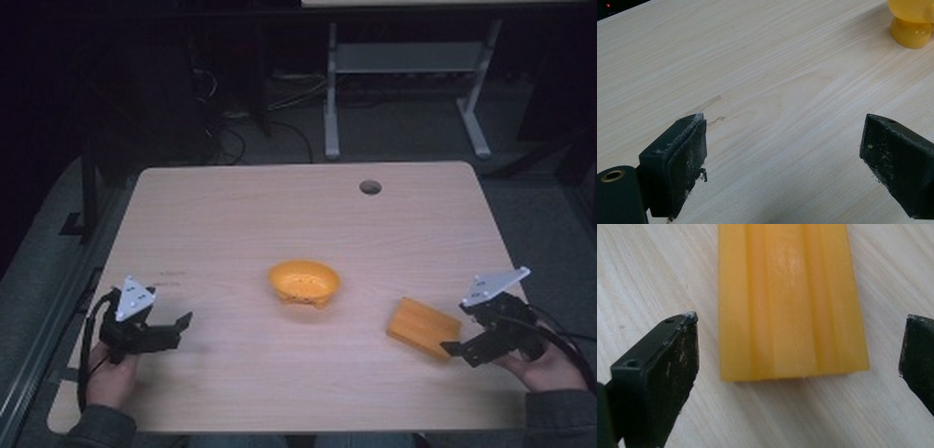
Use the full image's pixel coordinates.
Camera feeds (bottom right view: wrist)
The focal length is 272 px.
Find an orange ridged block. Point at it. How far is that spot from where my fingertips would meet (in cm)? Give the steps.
Where the fingertips would meet: at (793, 322), depth ~ 11.2 cm
Orange ridged block: at (789, 273), depth ~ 14.0 cm
Ahead = object depth - fingertip depth = 14.0 - 11.2 = 2.8 cm
Right of the fingertips ~ 0.0 cm
Down from the fingertips ~ -2.4 cm
Distance = sqrt(ahead**2 + right**2 + down**2) = sqrt(2.8**2 + 0.0**2 + (-2.4)**2) = 3.7 cm
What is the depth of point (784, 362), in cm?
12.9
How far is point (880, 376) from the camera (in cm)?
15.9
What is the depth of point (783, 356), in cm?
12.9
